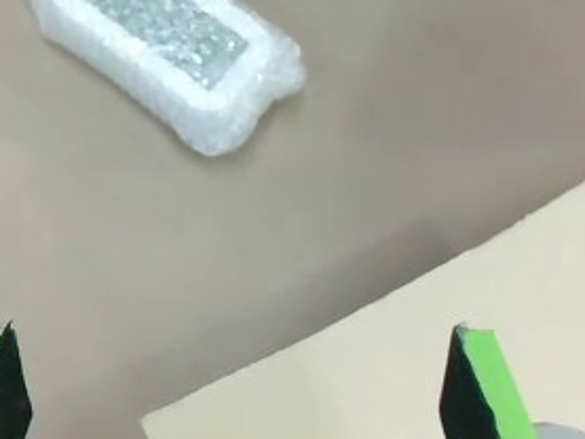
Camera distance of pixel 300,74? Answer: About 45.9 cm
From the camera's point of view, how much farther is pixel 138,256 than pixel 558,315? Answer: About 9.4 cm
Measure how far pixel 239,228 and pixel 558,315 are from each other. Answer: About 20.0 cm
